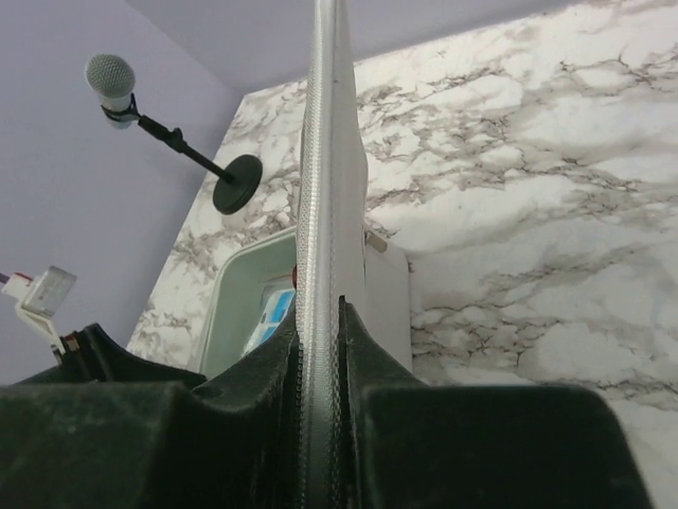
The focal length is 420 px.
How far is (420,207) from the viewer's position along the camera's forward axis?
18.26 inches

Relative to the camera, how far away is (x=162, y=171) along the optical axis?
2.657 feet

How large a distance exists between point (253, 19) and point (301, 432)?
2.388ft

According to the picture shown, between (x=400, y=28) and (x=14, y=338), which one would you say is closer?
(x=400, y=28)

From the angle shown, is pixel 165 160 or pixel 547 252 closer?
pixel 547 252

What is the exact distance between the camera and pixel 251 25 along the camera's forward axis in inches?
27.01

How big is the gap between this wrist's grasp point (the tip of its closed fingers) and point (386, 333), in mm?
214

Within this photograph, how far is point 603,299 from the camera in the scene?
317 mm

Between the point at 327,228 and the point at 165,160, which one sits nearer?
the point at 327,228

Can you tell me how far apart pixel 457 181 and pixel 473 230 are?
0.215ft

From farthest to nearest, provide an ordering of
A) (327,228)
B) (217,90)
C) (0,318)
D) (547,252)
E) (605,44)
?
(217,90) → (0,318) → (605,44) → (547,252) → (327,228)

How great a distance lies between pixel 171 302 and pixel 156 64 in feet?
1.479

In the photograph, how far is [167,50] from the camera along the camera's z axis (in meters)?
0.791

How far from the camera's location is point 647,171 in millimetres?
333

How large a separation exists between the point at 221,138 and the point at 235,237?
32.0 centimetres

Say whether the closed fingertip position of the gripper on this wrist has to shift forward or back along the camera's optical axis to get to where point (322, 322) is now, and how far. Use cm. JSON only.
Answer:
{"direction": "back", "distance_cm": 3.7}

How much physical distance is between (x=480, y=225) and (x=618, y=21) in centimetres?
24.2

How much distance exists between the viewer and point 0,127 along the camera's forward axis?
628 millimetres

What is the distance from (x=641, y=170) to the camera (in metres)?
0.336

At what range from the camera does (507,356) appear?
34.3 cm

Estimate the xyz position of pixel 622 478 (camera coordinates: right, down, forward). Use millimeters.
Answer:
(20, 16, 29)

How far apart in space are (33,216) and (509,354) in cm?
73.3

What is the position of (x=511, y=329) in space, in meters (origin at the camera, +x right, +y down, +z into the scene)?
(0.143, 0.061, 0.351)

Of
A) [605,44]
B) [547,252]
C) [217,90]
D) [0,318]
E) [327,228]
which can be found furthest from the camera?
[217,90]

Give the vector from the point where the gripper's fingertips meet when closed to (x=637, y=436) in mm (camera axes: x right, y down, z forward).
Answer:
(202, 99, 123)

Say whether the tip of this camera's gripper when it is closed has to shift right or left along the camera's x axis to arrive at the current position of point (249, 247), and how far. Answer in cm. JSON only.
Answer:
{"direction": "left", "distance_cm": 10.2}

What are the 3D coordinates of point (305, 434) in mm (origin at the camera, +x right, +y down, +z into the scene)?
(-8, 41, 96)
